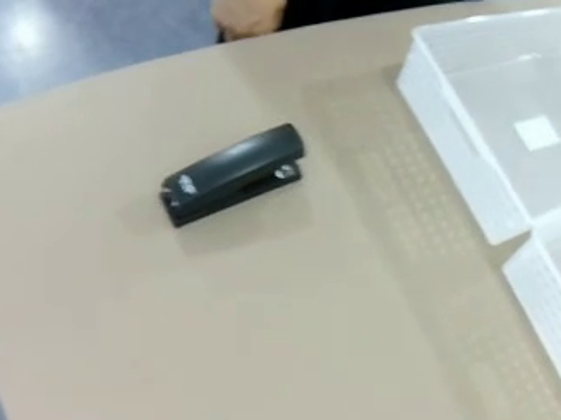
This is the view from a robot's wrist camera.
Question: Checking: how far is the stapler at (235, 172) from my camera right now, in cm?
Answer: Looks like 47.9 centimetres.

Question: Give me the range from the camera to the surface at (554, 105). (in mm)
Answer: 653 millimetres.

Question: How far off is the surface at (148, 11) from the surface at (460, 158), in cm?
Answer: I get 145.3 centimetres.

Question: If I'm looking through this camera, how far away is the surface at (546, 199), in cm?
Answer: The camera is 58.9 centimetres from the surface at (546, 199).

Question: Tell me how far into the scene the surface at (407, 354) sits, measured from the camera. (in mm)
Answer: I'd estimate 488 millimetres.

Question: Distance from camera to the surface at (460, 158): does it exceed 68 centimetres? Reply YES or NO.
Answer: NO.

